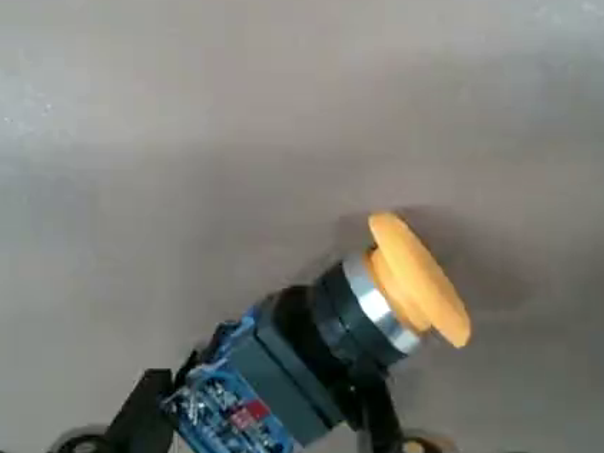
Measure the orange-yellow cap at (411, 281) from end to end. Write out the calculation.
Real size ≈ 3.6 cm
Edge pixels: (369, 218), (454, 344)
Size in pixels = √((454 − 369)² + (344 − 218)²) = 152 px
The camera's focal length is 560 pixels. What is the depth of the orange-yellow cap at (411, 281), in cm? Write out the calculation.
Distance = focal length × real size / size in pixels = 560 × 3.6 / 152 = 13.3 cm
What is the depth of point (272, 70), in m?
0.149
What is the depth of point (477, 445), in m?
0.168
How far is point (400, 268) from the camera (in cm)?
12.9
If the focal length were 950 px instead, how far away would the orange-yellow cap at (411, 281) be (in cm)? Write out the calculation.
Distance = focal length × real size / size in pixels = 950 × 3.6 / 152 = 22.5 cm
